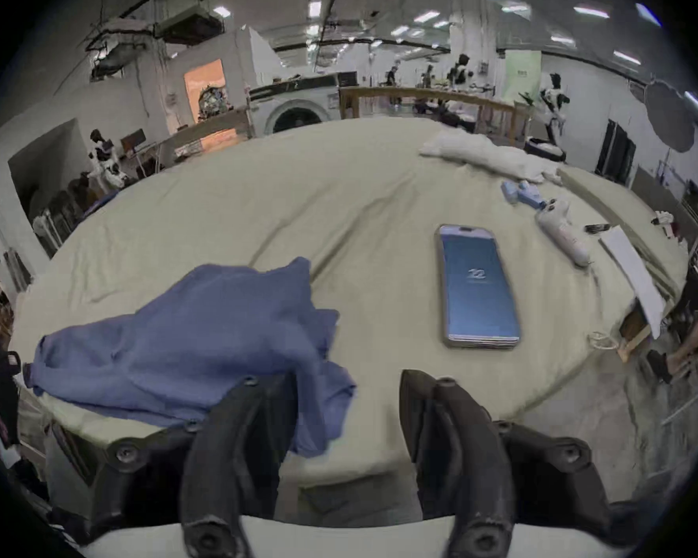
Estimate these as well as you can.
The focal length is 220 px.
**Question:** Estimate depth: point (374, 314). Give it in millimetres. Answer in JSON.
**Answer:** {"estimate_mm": 196}

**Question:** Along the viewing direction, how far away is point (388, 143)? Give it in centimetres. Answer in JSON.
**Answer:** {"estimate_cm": 52.9}

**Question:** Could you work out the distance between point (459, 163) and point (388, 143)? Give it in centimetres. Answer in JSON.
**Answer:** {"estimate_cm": 20.9}

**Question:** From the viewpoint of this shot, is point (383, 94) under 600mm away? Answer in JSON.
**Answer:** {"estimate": false}

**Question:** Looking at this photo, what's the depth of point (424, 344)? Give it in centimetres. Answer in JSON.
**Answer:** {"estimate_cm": 17.3}

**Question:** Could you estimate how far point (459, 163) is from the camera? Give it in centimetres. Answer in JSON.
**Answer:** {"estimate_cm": 41.9}

